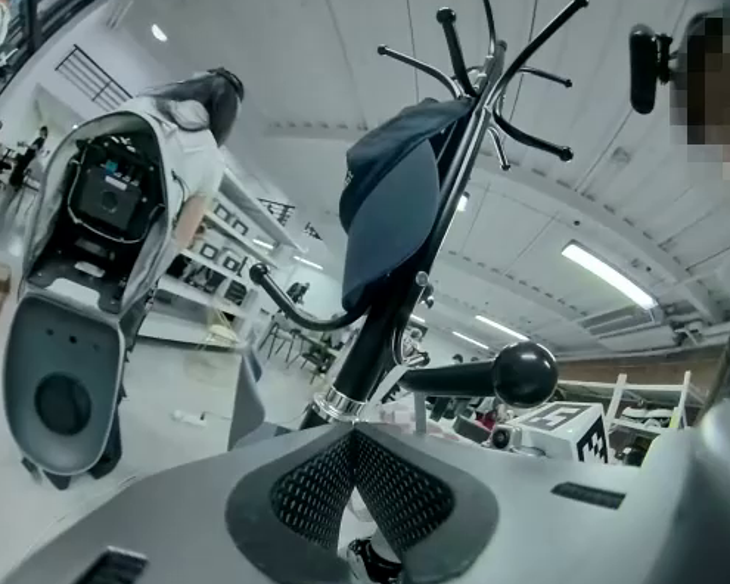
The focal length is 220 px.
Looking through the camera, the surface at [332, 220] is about 4.2m away.
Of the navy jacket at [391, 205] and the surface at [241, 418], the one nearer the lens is the navy jacket at [391, 205].
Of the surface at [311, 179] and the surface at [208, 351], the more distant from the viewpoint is the surface at [311, 179].
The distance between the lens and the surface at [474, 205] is 2.4m.
